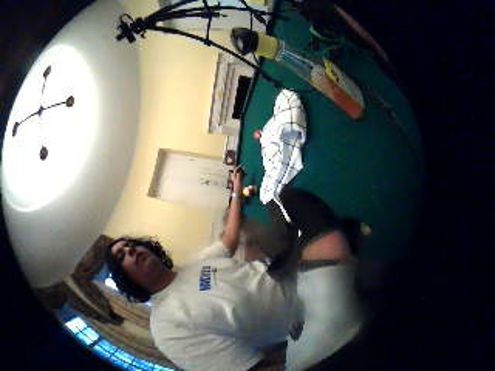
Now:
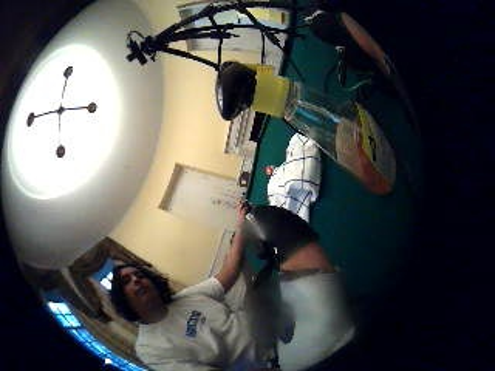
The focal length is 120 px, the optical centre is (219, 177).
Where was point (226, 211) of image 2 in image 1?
[216, 190]
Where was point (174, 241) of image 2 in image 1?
[168, 227]
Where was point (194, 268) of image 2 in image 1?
[191, 249]
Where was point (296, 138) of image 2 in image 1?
[281, 95]
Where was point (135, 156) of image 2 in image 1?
[117, 147]
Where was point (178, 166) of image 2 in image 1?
[162, 151]
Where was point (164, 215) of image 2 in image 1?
[154, 202]
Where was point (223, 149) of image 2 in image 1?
[206, 129]
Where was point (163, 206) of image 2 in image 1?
[151, 193]
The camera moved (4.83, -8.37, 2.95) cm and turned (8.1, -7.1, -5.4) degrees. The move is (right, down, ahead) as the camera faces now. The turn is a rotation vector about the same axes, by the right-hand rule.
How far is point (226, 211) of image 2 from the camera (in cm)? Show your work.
Same point in image 1: (216, 190)
Lens distortion: small
Corrected for the turn = (216, 190) rotated by (-8.1, 7.1, 5.4) degrees = (229, 208)
Shift in x = 229 - 226 = 3 px, too small to triangulate
Depth ≈ 317.5 cm
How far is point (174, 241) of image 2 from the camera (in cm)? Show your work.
Same point in image 1: (168, 227)
Lens distortion: too large to triangulate
Depth ≈ 254.8 cm
